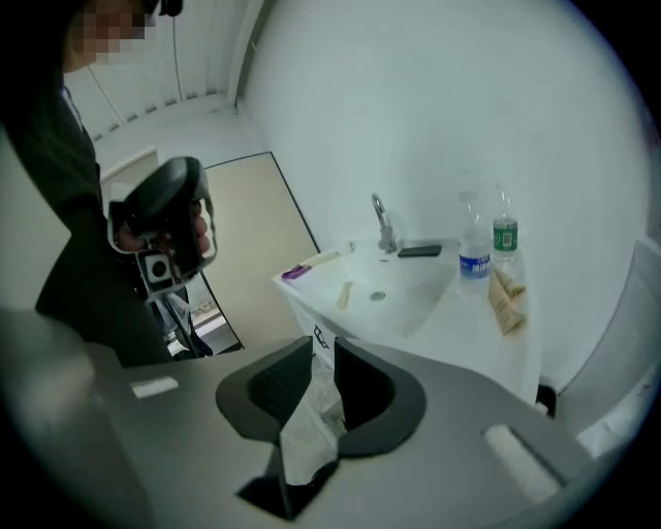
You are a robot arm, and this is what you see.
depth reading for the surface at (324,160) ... 81.6cm
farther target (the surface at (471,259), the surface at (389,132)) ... the surface at (389,132)
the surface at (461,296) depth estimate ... 28.5cm
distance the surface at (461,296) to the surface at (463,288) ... 2.6cm
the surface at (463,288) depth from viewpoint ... 27.1cm
